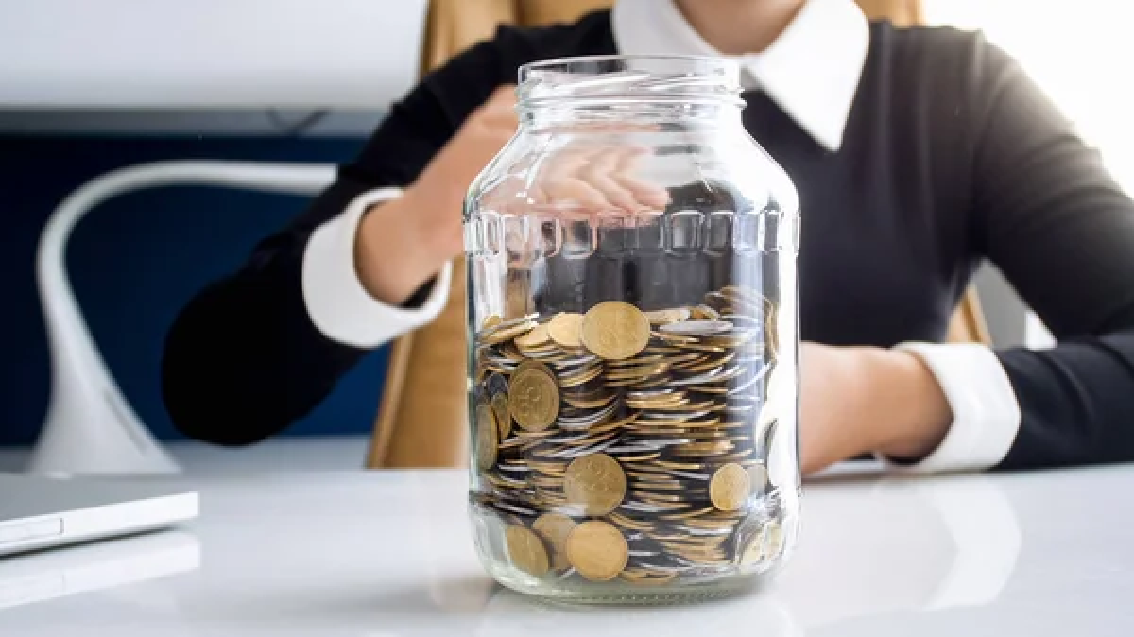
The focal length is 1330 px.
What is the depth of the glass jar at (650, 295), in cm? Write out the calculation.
Edges: (633, 58), (629, 600)
Actual size: about 14.1 cm
Size in pixels = sqrt((633 - 629)^2 + (600 - 58)^2) = 542 px
Depth = focal length * actual size / size in pixels = 1330 * 14.1 / 542 = 34.6 cm
